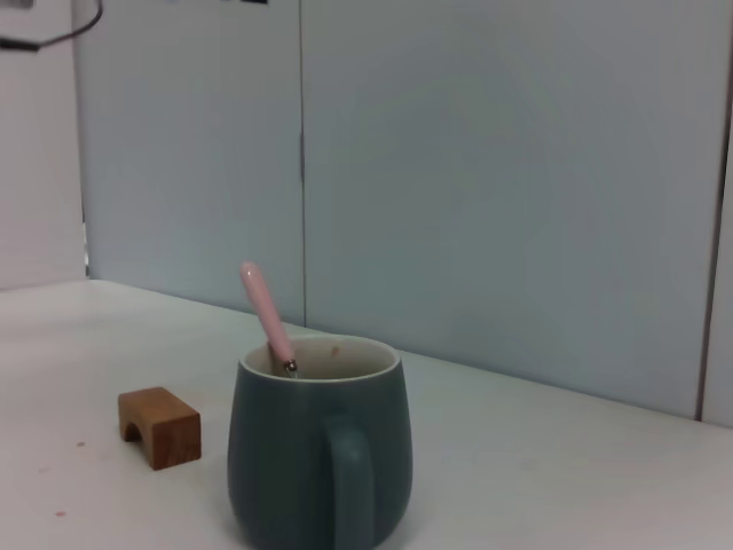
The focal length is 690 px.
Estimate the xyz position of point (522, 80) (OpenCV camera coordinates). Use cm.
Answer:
(11.4, -15.0, 53.6)

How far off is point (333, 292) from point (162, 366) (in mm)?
183

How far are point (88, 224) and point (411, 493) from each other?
2.325 ft

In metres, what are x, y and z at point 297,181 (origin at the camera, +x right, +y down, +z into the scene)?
(-0.078, -0.096, 0.703)

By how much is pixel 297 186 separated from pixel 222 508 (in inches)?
15.64

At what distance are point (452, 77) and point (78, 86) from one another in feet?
1.810

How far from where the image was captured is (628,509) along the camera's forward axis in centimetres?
38.0

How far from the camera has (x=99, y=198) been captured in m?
0.913

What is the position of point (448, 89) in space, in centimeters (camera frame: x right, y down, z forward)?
(6.1, -15.5, 57.8)

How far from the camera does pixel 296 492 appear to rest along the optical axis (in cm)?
31.0

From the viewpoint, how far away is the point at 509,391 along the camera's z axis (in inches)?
21.97

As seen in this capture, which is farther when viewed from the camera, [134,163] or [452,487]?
[134,163]

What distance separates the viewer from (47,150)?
2.889ft

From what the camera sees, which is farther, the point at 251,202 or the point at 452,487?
the point at 251,202

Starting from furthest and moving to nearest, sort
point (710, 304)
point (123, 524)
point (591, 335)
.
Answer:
point (591, 335) > point (710, 304) > point (123, 524)

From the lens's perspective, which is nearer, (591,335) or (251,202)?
(591,335)

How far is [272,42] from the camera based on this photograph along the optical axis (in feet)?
2.259

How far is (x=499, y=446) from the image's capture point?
454mm

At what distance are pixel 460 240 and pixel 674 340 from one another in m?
0.186

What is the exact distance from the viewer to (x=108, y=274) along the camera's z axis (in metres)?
0.938

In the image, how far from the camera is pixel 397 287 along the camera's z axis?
648 millimetres

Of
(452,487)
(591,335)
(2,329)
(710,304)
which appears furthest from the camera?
(2,329)

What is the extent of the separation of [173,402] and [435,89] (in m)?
0.331
